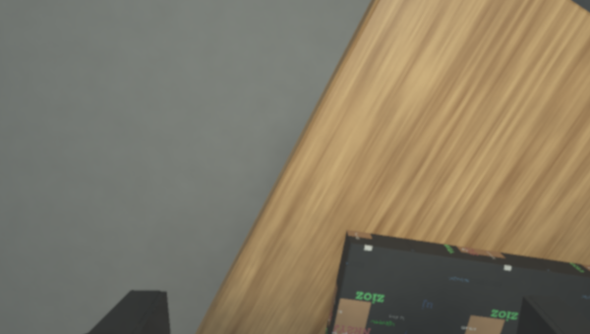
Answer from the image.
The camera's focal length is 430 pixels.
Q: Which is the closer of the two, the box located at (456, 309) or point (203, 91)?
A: the box located at (456, 309)
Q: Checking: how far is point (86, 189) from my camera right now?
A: 113.2 cm
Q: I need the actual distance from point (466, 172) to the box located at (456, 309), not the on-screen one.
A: 8.5 cm
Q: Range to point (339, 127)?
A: 25.1 cm
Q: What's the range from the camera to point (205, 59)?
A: 105.2 cm
